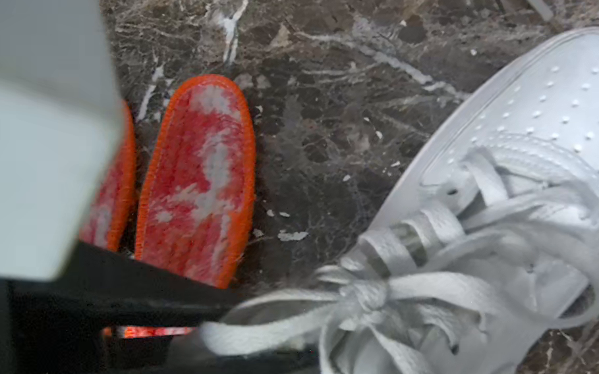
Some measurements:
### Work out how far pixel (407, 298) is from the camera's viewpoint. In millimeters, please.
117 millimeters

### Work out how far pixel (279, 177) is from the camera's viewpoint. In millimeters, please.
278 millimeters

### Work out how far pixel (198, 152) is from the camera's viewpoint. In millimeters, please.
298 millimeters

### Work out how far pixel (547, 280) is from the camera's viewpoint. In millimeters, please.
136 millimeters

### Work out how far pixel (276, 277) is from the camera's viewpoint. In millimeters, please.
258 millimeters

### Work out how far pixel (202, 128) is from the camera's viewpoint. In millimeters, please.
302 millimeters

